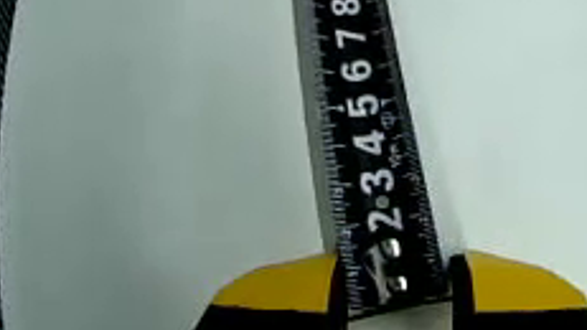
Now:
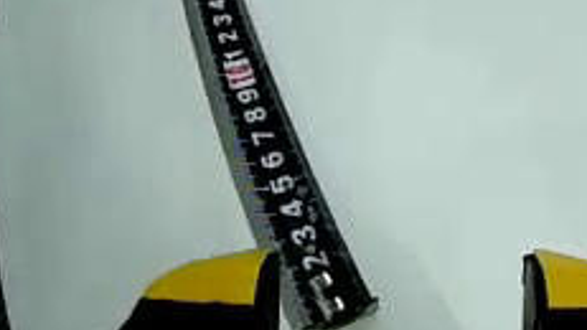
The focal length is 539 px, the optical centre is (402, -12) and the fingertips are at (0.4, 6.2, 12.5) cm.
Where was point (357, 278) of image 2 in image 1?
[434, 252]
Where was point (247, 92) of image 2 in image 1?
out of view
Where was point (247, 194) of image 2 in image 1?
[314, 107]
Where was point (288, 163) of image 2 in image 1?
[376, 79]
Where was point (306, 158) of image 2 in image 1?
[400, 72]
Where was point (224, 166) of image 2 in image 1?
[294, 58]
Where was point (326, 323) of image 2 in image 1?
[381, 307]
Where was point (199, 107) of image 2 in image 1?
out of view
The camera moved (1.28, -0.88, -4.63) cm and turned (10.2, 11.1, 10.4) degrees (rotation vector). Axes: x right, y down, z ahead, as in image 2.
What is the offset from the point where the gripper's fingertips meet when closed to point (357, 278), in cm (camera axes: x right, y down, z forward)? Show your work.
Same point in image 1: (434, 252)
Lens distortion: too large to triangulate
Depth by eye ≈ 15.4 cm
Right of the camera ≈ -1.4 cm
Down from the camera ≈ 9.3 cm
From the fingertips = (right, down, depth) − fingertips = (-1.4, 9.3, 15.4) − (0.4, 6.2, 12.5) = (-1.8, 3.1, 2.9) cm
If I closed now, would that point be between the fingertips? no
